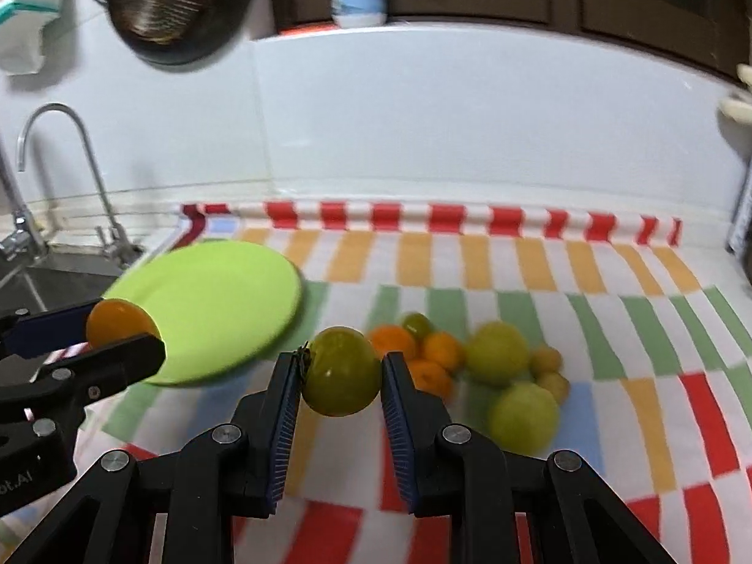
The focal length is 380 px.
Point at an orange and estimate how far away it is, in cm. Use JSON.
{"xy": [441, 347], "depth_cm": 27.0}
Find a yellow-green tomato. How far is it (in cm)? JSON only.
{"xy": [342, 380], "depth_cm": 10.6}
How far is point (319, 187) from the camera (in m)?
0.481
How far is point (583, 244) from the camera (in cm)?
40.5
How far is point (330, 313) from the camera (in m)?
0.352
